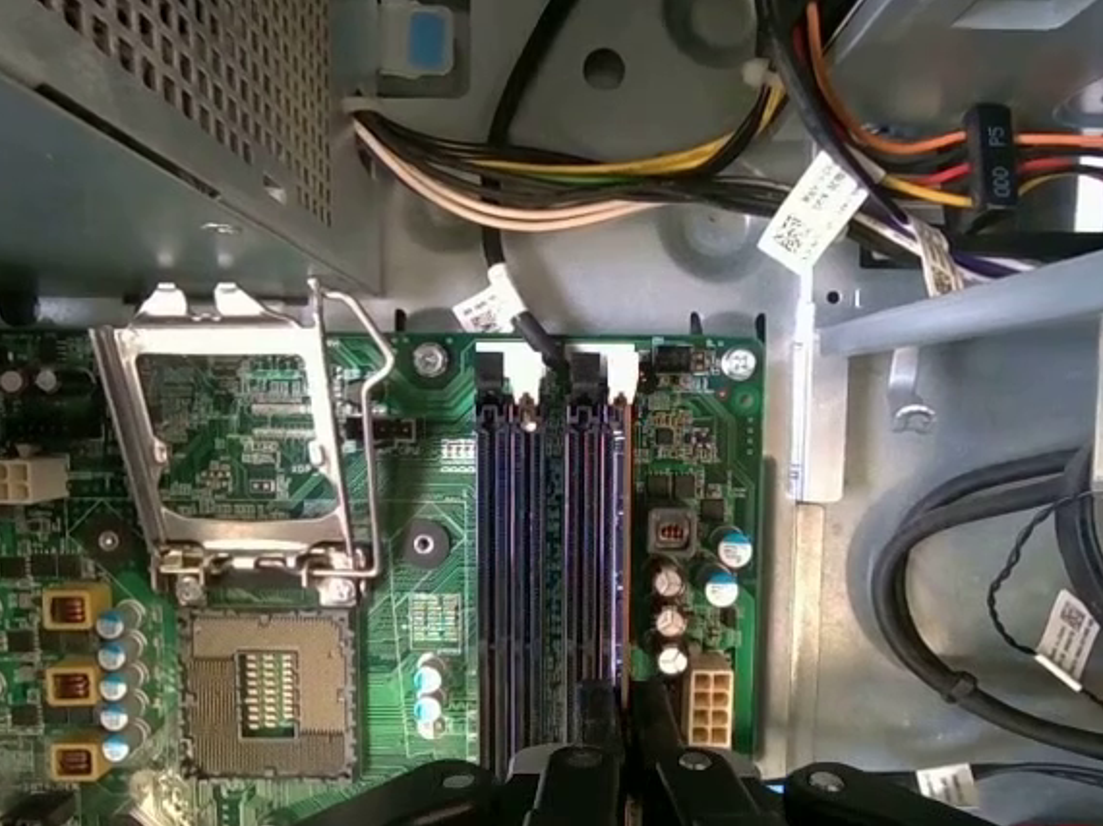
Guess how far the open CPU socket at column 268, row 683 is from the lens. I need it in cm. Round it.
~18 centimetres.

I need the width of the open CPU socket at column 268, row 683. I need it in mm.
~40 millimetres.

